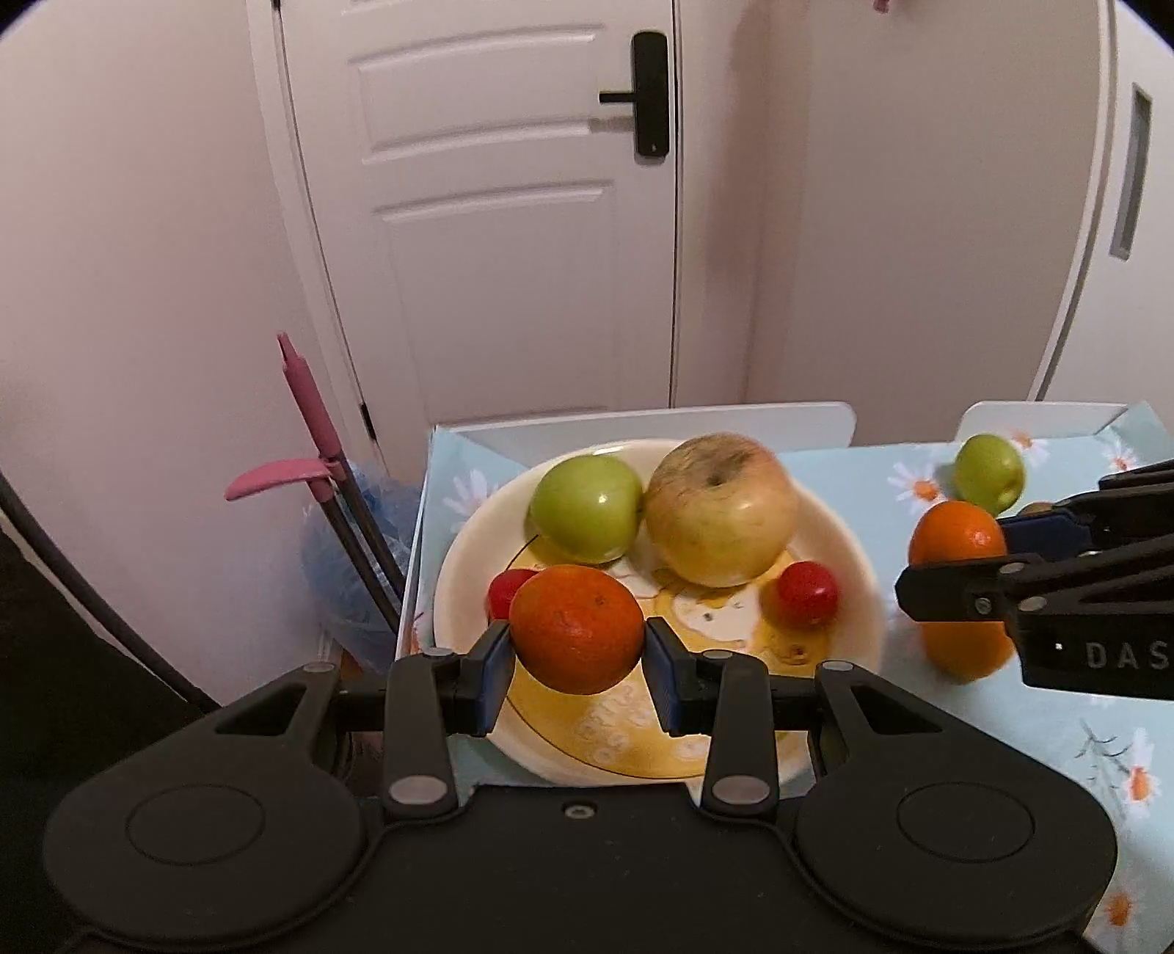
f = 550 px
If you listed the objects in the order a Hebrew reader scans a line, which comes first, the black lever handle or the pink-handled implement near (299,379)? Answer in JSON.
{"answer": "the black lever handle"}
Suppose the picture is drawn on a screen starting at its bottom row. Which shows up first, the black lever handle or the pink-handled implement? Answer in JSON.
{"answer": "the pink-handled implement"}
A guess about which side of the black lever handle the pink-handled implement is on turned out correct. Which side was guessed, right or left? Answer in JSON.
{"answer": "left"}
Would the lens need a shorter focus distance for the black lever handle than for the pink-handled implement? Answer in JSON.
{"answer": "no"}
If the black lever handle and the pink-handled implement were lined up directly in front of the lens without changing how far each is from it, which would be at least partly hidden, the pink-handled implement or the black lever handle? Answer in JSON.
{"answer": "the black lever handle"}
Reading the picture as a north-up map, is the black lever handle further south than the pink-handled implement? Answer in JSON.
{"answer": "no"}
